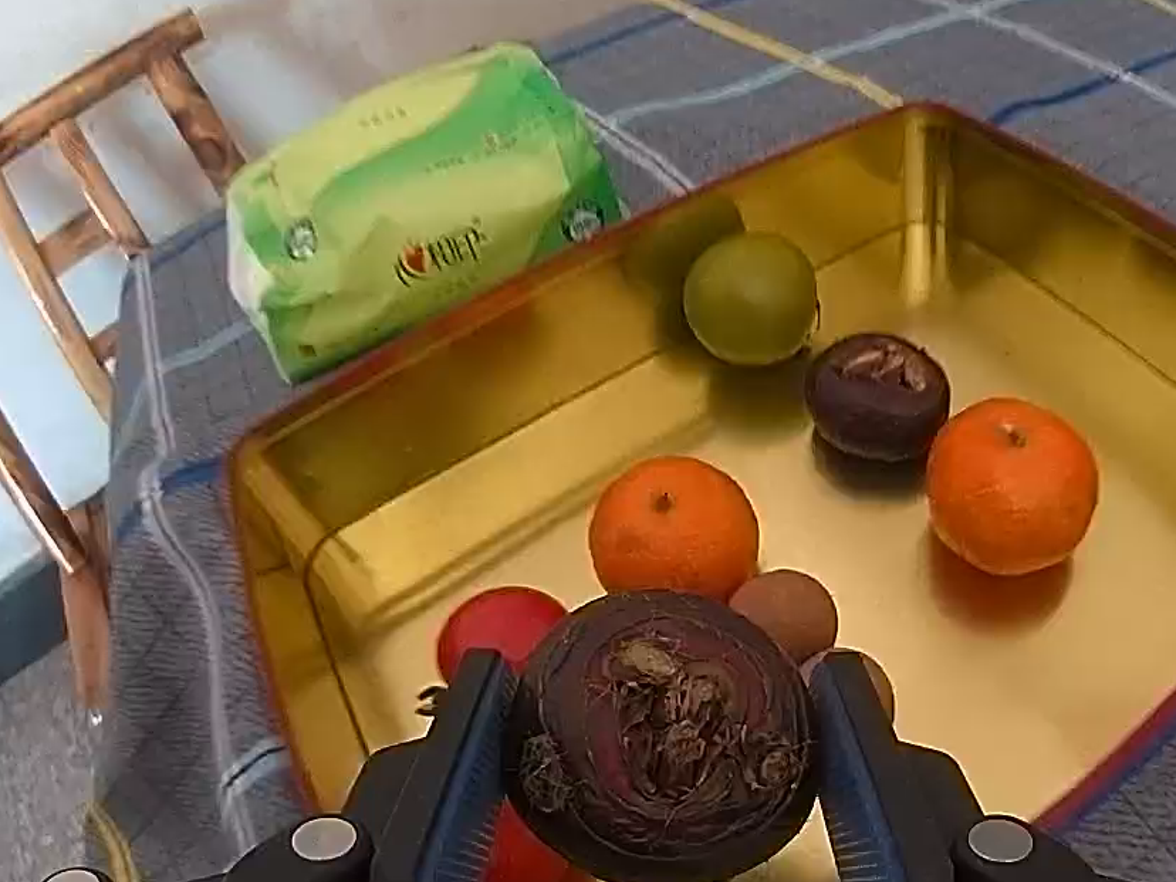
Dragging both straight at the camera, does the green fruit near [752, 293] reach it before the dark fruit near [656, 735]?
no
If a grayscale depth render shows close things white and distant things black, which would be blacker, the green fruit near [752, 293] or the dark fruit near [656, 735]?
the green fruit
If the dark fruit near [656, 735] were nudged slightly to the left in the image, would the gap between it and the green pack in the photo shrink?
yes
In the camera view, does sliding the green fruit near [752, 293] toward the green pack mean moving it right or left?
left
If y counts upward from the bottom of the image, does min(y of the dark fruit near [656, 735], y of the green pack) equal the y of the dark fruit near [656, 735]?
yes
If the robot collected items in top-down order as shown in the photo, which of the dark fruit near [656, 735] or the green pack would be collected earlier?
the green pack
